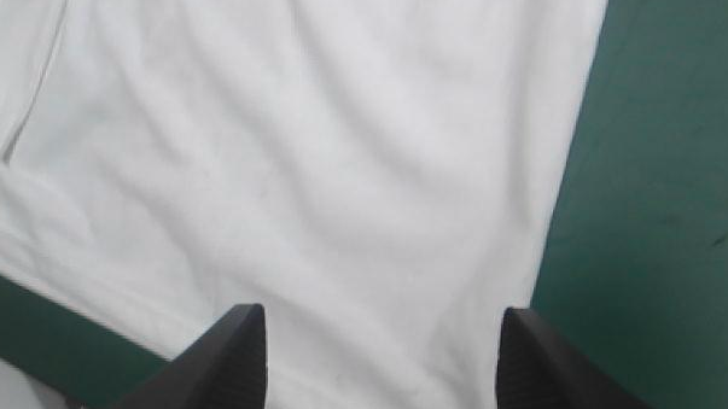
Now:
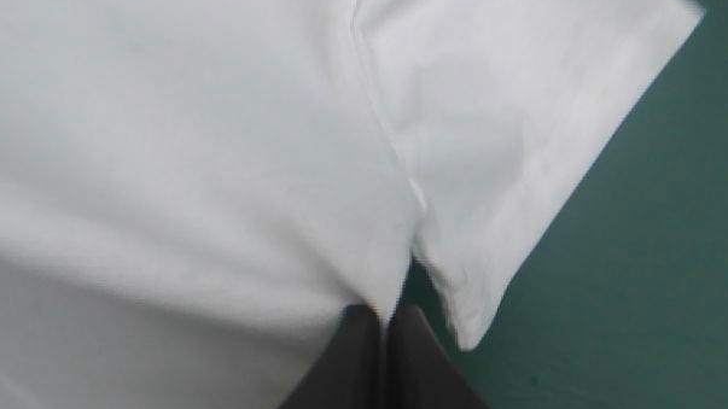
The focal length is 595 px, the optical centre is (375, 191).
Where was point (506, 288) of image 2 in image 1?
out of view
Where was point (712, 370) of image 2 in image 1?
out of view
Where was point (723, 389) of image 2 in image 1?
out of view
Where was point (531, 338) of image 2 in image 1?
out of view
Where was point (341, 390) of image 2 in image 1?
on the gripper
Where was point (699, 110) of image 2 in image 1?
out of view
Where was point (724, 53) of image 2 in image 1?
out of view
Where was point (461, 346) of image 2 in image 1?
out of view
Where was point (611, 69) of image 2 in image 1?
out of view
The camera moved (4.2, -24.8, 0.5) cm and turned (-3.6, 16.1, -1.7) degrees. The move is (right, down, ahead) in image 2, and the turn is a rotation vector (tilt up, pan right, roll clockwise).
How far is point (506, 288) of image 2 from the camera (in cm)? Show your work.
In image 1: out of view, so can't triangulate
Estimated depth ≈ 26.6 cm
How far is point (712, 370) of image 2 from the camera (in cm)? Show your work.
In image 1: out of view, so can't triangulate
Estimated depth ≈ 25.7 cm
